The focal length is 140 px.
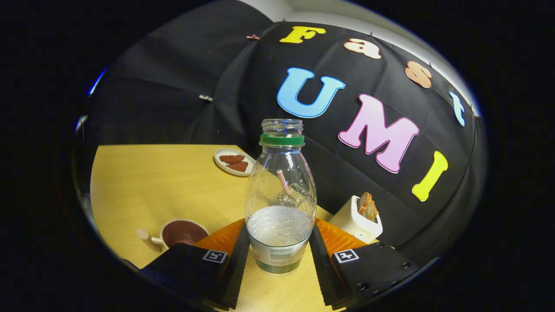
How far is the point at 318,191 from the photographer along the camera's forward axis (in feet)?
2.138

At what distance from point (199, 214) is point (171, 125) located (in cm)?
80.6

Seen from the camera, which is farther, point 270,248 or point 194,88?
point 194,88

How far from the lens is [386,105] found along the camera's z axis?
0.477 metres

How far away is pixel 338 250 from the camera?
7.6 cm

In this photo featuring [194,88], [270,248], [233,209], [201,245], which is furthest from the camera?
[194,88]

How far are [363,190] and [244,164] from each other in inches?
21.78

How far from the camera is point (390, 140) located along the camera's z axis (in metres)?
0.490

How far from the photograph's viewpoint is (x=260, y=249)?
0.343 ft

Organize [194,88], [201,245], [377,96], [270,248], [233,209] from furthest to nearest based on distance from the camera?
[194,88]
[377,96]
[233,209]
[270,248]
[201,245]

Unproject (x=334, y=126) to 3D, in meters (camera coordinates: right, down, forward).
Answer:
(0.233, -0.180, 0.593)

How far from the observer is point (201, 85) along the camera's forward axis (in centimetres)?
70.7

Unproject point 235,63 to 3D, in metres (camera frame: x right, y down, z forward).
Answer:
(-0.335, -0.814, 0.739)

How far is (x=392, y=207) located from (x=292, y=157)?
71.6cm

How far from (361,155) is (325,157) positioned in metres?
0.168

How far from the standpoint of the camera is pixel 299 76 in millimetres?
627

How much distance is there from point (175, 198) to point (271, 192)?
34.8 centimetres

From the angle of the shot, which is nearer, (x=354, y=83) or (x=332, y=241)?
(x=332, y=241)

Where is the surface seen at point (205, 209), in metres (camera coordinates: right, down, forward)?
(-0.202, 0.145, 0.315)

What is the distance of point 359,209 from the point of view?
336mm

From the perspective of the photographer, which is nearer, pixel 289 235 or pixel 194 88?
pixel 289 235

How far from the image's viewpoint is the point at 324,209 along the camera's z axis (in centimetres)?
64.5

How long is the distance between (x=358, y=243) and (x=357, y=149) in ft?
1.857
